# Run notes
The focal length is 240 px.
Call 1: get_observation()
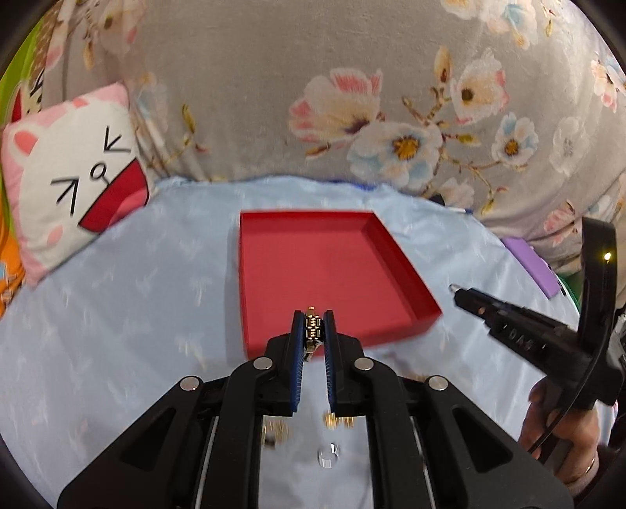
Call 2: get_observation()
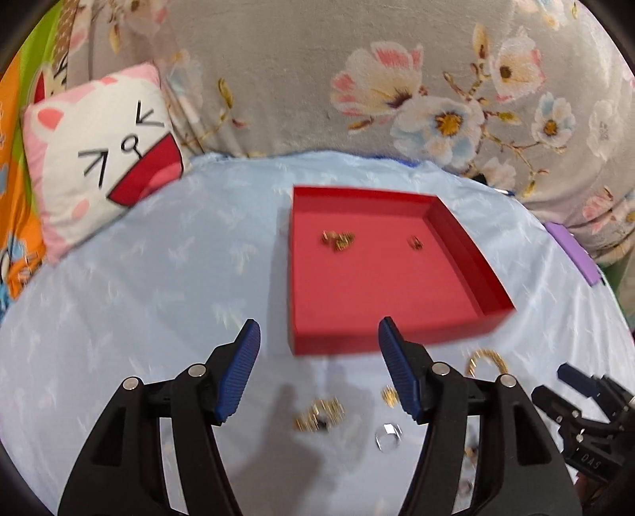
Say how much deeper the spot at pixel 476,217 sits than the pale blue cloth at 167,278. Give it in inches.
5.9
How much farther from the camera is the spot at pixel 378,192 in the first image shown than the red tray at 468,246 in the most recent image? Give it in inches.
9.3
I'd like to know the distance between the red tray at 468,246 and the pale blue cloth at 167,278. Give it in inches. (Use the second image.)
15.7
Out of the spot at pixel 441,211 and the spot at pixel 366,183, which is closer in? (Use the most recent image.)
spot at pixel 441,211
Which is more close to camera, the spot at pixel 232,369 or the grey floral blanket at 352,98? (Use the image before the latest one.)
spot at pixel 232,369
